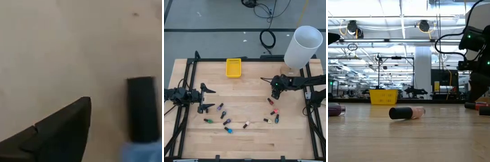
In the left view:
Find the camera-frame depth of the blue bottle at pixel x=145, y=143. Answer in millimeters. ~109 millimeters
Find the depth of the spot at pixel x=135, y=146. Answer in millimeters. ~111 millimeters
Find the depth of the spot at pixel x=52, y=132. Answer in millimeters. ~74 millimeters
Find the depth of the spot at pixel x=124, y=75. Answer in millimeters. ~122 millimeters
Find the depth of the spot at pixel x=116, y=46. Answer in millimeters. ~123 millimeters
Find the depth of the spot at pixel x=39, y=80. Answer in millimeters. ~125 millimeters
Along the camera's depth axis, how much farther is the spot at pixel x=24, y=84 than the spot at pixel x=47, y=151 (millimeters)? ~58 millimeters
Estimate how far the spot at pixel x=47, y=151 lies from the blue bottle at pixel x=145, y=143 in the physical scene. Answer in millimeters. ~59 millimeters
